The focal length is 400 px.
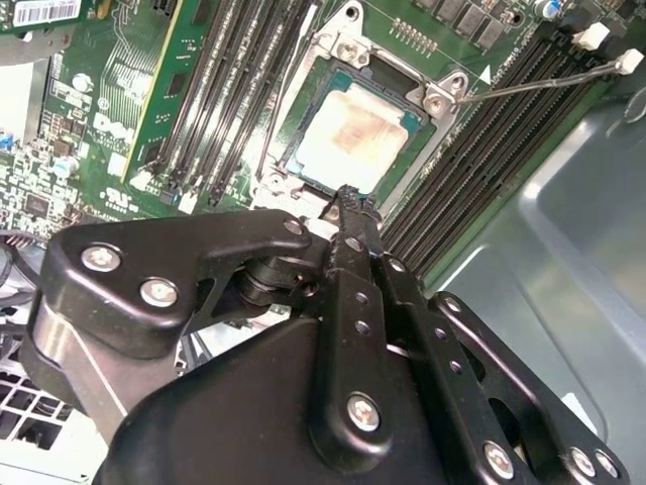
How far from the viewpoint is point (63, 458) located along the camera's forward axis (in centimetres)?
21.5

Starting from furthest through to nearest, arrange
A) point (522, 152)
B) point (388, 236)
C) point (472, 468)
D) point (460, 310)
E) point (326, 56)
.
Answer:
point (388, 236) > point (522, 152) > point (326, 56) > point (460, 310) > point (472, 468)

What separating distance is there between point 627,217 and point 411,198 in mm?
93

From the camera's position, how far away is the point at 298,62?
174mm

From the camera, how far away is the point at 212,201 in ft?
0.66

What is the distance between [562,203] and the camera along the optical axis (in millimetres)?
186

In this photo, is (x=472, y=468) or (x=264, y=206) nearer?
(x=472, y=468)

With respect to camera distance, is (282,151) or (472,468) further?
(282,151)

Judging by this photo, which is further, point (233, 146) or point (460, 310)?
point (233, 146)

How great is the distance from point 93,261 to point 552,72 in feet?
0.64

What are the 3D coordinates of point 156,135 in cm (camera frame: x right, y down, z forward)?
(-7.2, -4.6, 17.5)

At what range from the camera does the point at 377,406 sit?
0.06 metres

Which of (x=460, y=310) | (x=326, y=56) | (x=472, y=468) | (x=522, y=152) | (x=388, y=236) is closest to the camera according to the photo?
(x=472, y=468)

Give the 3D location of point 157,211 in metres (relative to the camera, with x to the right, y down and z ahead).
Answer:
(-0.089, -0.016, 0.218)

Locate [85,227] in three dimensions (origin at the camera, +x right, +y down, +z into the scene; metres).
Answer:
(-0.044, -0.002, 0.073)

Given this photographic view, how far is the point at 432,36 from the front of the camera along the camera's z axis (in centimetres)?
16.9

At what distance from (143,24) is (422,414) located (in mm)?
180

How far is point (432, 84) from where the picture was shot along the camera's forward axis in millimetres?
176

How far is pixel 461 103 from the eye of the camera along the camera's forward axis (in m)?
0.18

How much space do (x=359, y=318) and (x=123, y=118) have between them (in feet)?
0.54

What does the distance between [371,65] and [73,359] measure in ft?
0.52

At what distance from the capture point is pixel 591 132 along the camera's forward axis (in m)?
0.19

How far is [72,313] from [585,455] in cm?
10.3
